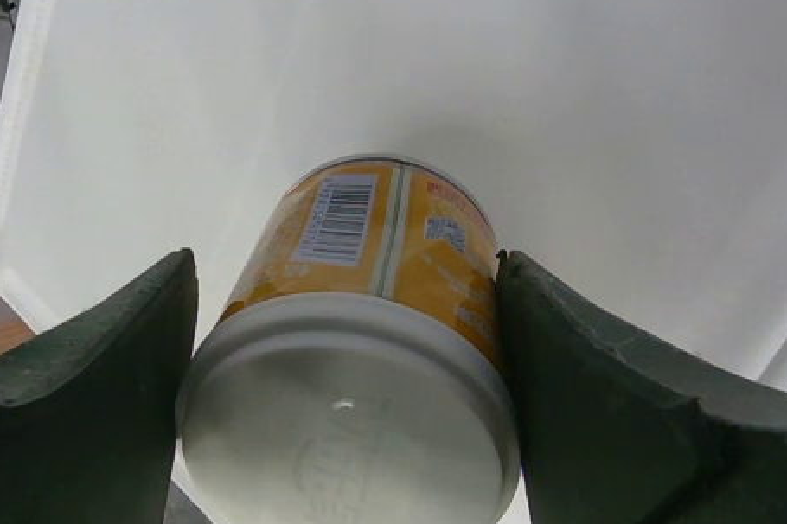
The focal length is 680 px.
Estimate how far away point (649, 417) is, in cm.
7.3
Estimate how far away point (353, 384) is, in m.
0.111
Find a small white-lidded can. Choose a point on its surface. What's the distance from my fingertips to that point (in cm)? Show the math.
Where the fingertips would meet: at (346, 275), depth ≈ 14.9 cm
Small white-lidded can: at (348, 431), depth ≈ 11.5 cm
Forward = object depth - fingertip depth = 11.5 - 14.9 = -3.4 cm
Right of the fingertips ≈ 0.1 cm
Down from the fingertips ≈ 2.3 cm
Total distance = √(forward² + right² + down²) = √((-3.4)² + 0.1² + 2.3²) = 4.1 cm
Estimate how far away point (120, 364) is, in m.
0.096
